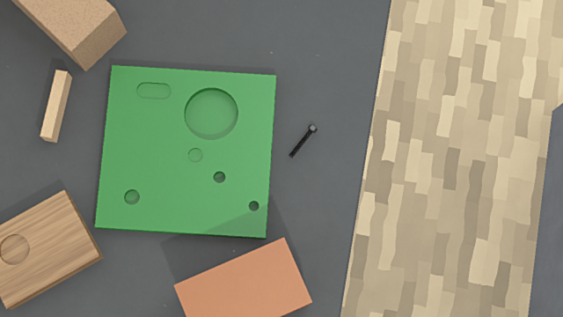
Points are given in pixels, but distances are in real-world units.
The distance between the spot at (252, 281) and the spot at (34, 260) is 20.4 centimeters.
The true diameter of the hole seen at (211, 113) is 5.1 centimeters.
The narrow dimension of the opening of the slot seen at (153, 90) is 1.6 centimeters.
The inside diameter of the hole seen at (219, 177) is 1.1 centimeters.
